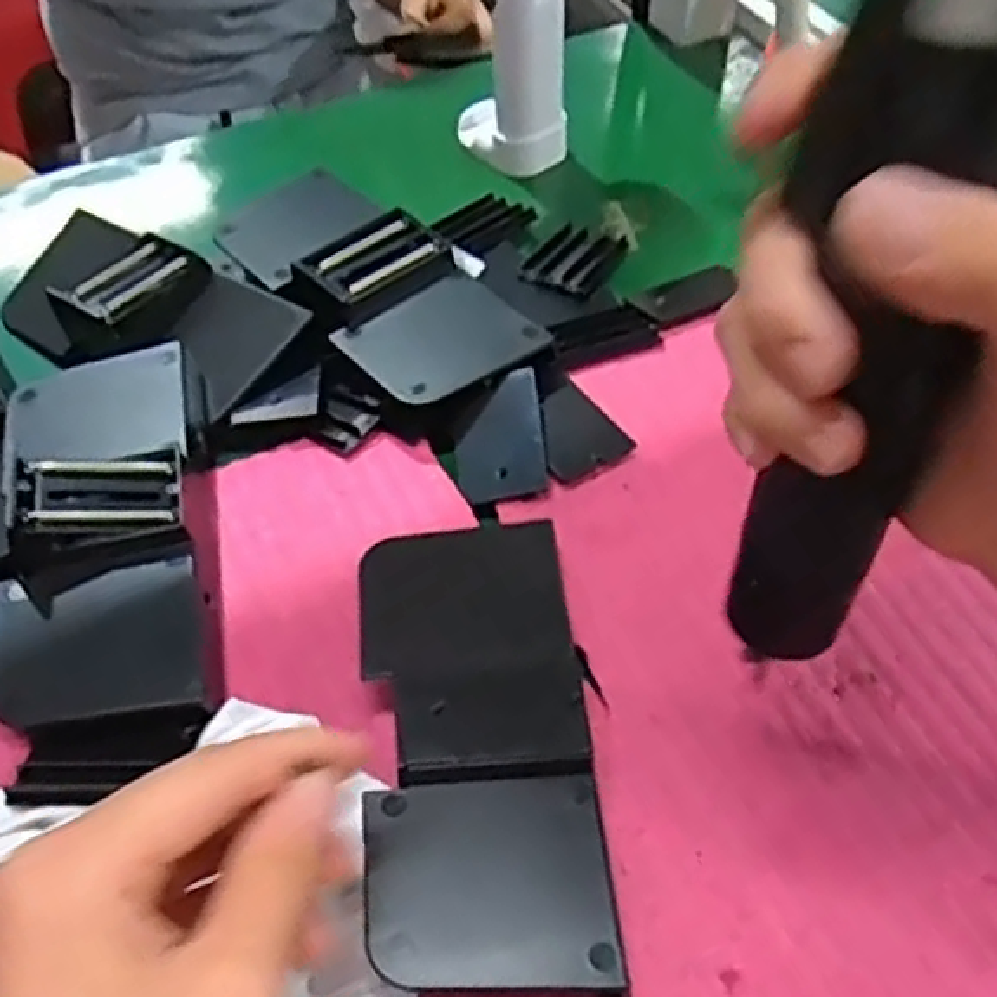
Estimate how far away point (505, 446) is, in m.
0.426
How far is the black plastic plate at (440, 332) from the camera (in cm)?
43.8
